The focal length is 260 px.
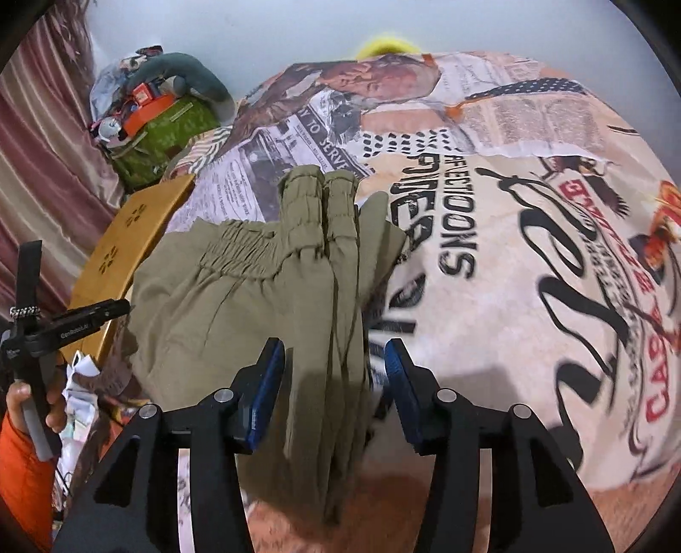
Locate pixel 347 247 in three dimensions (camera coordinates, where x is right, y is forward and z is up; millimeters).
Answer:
(8, 146, 19)

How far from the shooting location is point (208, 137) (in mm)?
695

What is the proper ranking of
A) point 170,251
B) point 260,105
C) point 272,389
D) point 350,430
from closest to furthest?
point 272,389
point 350,430
point 170,251
point 260,105

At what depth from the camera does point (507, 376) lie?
3.86 inches

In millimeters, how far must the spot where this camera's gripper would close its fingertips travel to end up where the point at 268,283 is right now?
68

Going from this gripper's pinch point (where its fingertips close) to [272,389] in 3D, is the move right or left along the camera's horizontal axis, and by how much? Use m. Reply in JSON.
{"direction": "left", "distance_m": 0.023}

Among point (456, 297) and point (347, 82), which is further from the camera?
point (347, 82)

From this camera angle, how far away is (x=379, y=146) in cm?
31.3

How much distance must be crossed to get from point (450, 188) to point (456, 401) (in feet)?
0.547

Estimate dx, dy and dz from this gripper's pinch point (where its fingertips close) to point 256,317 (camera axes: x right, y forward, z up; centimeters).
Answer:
(-5.0, 3.1, 1.4)

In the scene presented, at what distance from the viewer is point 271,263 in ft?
0.583

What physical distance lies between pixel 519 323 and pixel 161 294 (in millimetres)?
303

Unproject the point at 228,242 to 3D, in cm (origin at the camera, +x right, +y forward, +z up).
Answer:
(-9.3, 22.1, 3.5)

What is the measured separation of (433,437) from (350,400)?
58mm

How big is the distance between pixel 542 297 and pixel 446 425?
0.098 metres

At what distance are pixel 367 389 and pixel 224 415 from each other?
0.076 metres

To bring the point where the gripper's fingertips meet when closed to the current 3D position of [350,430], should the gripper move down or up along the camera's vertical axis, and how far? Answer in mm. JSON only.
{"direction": "down", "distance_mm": 33}

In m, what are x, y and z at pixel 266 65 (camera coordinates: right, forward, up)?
(-0.324, 0.926, 1.059)

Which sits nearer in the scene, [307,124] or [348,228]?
[348,228]

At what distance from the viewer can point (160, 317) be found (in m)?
0.196

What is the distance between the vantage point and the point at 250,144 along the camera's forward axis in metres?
0.357

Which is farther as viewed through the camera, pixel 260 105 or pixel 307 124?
pixel 260 105

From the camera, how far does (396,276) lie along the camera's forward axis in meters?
0.158

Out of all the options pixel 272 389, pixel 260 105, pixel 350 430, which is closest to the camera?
pixel 272 389

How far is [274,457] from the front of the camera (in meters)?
0.096

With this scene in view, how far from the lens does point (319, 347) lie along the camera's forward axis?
0.116 meters

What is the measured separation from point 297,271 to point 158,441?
110 mm
